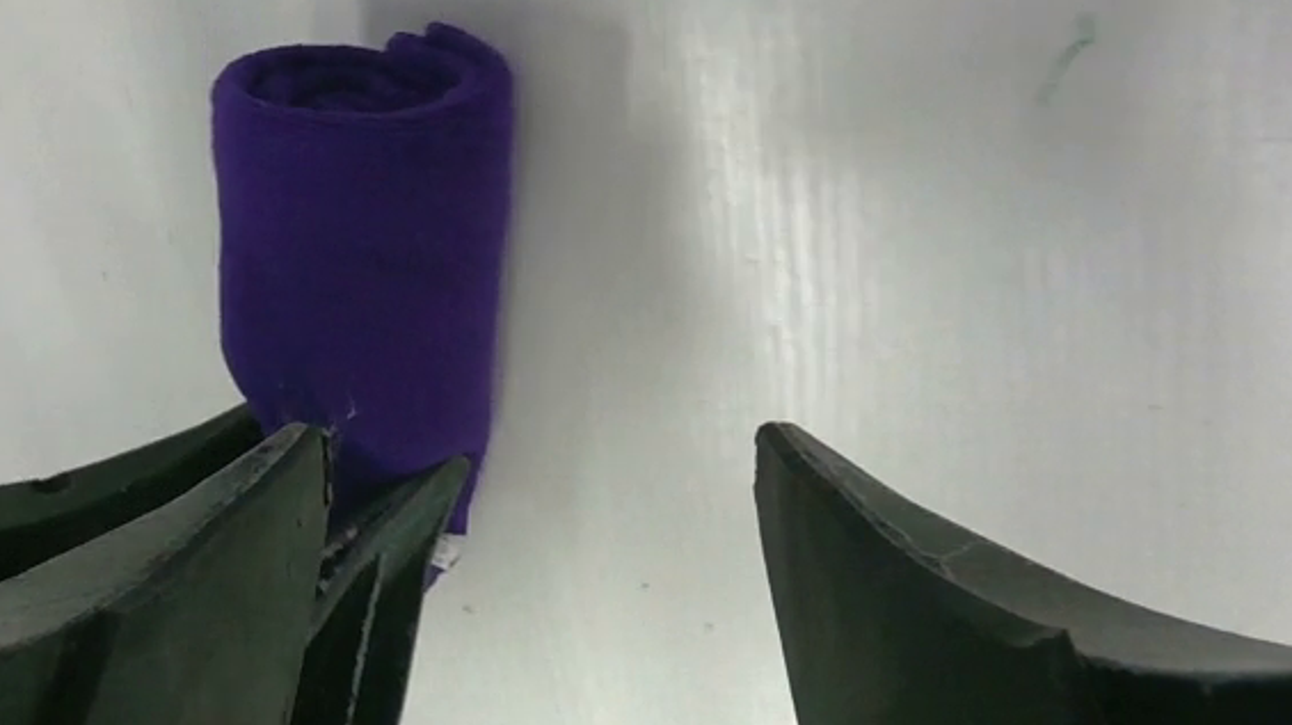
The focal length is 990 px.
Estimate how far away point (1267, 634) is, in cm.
20.4
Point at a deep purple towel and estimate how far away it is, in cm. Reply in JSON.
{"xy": [362, 133], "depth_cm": 19.6}
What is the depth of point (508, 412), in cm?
28.0
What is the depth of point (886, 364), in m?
0.221
